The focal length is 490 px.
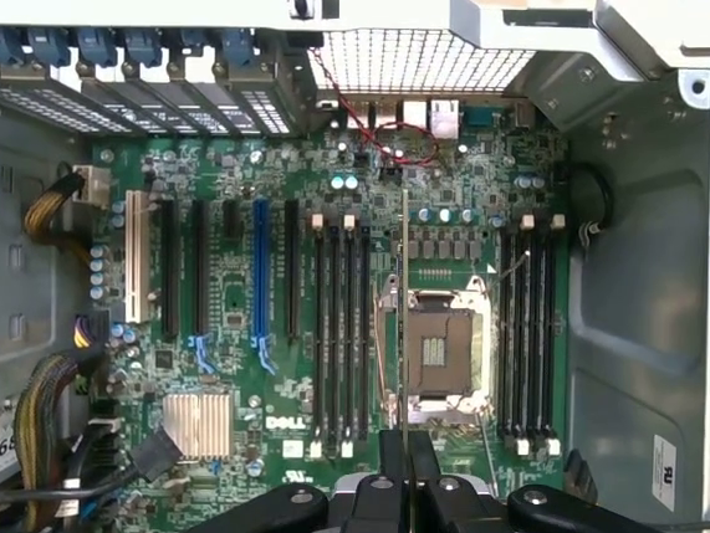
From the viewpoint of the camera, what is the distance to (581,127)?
26.4cm

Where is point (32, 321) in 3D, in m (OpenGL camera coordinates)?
(-0.189, -0.032, -0.290)

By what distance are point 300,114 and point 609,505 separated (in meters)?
0.30

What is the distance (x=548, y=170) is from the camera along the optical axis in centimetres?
33.1

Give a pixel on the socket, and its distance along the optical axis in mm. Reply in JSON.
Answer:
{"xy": [435, 353], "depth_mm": 333}

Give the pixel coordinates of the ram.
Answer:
(403, 306)

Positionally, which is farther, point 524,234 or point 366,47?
point 524,234

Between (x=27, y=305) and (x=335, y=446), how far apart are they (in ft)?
0.68

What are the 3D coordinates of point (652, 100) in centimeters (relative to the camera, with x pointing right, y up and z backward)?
(13.2, 7.4, -21.1)

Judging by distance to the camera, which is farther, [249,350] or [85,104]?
[249,350]

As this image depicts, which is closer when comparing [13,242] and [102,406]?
[13,242]

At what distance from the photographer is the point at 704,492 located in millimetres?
183

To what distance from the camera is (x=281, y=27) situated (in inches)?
7.08

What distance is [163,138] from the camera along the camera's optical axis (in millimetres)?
335

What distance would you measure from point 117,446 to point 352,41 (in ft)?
0.98

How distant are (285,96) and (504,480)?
28.7 cm

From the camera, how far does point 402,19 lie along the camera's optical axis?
17.8 cm

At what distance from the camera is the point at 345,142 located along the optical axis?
332mm

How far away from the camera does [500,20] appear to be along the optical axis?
193 mm
